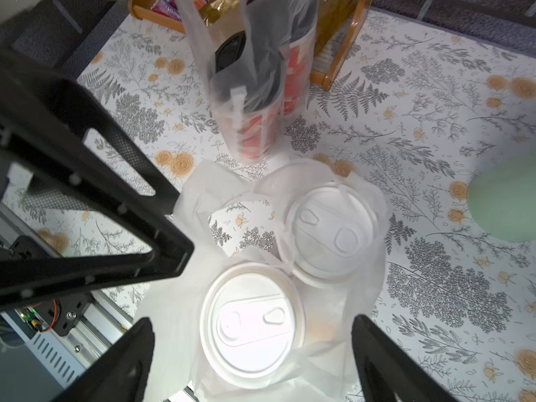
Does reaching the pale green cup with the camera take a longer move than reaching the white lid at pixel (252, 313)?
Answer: yes
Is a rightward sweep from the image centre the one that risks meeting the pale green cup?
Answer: yes
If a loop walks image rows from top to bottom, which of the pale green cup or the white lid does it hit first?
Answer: the pale green cup
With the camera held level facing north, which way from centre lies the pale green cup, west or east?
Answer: east
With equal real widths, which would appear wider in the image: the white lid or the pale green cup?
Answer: the white lid
